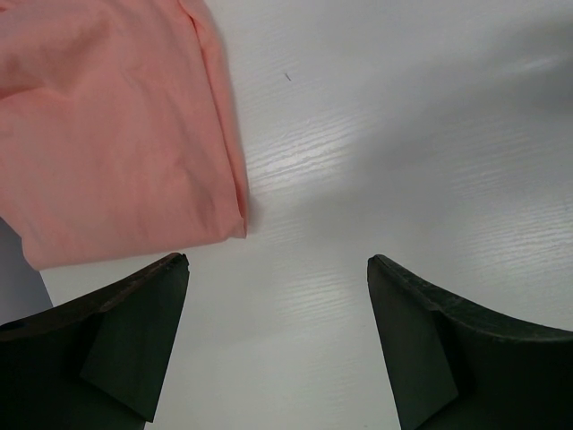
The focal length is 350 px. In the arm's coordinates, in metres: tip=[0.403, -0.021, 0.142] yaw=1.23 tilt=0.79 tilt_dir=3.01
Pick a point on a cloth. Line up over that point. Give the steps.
Cloth: at (122, 165)
Spot straight below the gripper: (314, 220)
Offset right in the image ≈ -0.135 m
Offset up in the image ≈ 0.043 m
Image right, in the arm's axes = (cos(yaw), sin(yaw)) = (cos(1.23), sin(1.23)) = (0.334, 0.942)
Image up, in the arm's axes = (-sin(yaw), cos(yaw)) = (-0.942, 0.334)
Move = offset right × image right + offset up × image up = -0.135 × (0.334, 0.942) + 0.043 × (-0.942, 0.334) = (-0.086, -0.113) m
Goal = tip + move = (0.403, -0.021) + (-0.086, -0.113) = (0.317, -0.134) m
Distance to move = √((-0.086)² + (-0.113)²) = 0.142 m
Lined up before the move (within 0.02 m)? 0.142 ≥ 0.02, so no
